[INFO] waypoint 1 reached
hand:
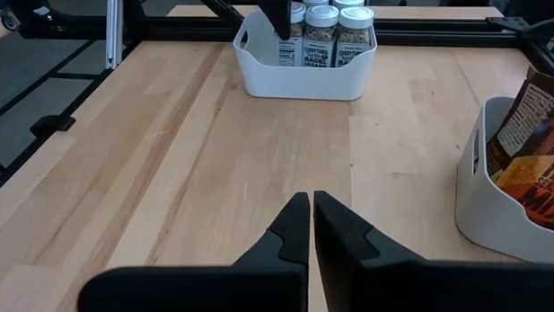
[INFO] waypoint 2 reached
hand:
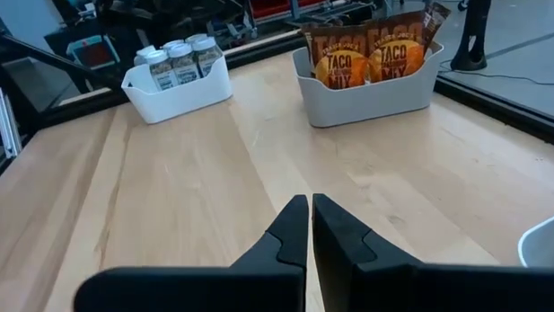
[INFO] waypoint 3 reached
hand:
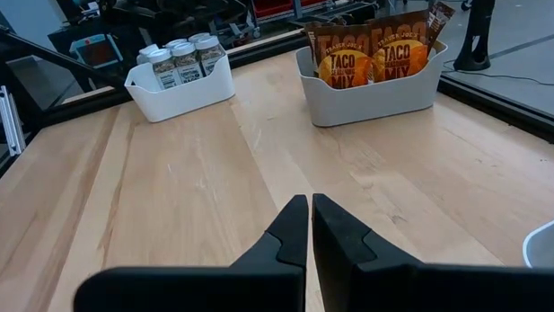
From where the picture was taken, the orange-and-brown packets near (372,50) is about 38 centimeters away.
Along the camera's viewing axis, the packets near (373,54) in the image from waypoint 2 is 39 centimeters out.
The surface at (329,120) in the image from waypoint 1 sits 40 centimeters from the camera.
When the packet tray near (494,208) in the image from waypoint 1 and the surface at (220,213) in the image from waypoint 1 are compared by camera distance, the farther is the surface at (220,213) in the image from waypoint 1.
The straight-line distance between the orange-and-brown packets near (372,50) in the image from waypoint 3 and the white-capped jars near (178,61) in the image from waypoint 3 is 35 centimeters.
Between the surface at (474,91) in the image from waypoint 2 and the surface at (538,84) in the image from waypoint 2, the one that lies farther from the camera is the surface at (538,84) in the image from waypoint 2.
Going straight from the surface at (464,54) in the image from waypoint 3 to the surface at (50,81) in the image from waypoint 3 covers 459 centimeters.
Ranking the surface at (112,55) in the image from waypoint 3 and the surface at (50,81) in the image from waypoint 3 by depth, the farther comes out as the surface at (50,81) in the image from waypoint 3.
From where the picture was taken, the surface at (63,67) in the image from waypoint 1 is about 221 centimeters away.
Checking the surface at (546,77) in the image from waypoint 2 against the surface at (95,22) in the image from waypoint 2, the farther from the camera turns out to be the surface at (95,22) in the image from waypoint 2.
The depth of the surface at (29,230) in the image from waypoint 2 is 37 centimeters.
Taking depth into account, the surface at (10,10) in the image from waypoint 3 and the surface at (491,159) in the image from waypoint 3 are 508 centimeters apart.
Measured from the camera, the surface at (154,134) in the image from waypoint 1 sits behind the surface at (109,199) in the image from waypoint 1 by 7 centimeters.
